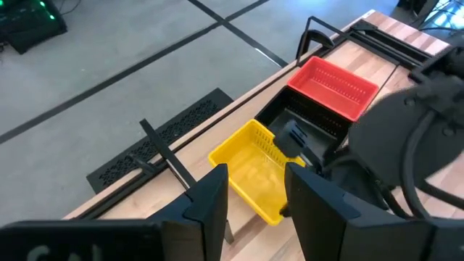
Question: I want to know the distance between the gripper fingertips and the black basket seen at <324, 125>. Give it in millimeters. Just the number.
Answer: 421

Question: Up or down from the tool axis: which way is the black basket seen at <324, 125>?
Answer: down

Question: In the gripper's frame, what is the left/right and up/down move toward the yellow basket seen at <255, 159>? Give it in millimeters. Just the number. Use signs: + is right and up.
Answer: 31, -157

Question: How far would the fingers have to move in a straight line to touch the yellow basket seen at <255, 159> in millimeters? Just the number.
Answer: 366

